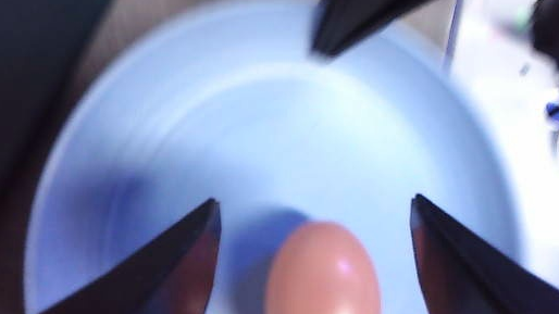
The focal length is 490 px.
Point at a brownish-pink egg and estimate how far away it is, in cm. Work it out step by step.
Position in the image: (322, 291)
Opposite edges: (266, 287), (377, 287)
Size in pixels = 377 - 266 = 111 px
Real size ≈ 3.8 cm
Depth = focal length · real size / size in pixels = 490 · 3.8 / 111 = 16.8 cm
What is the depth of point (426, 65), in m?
0.218
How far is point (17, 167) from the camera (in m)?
0.252
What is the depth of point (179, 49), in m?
0.192
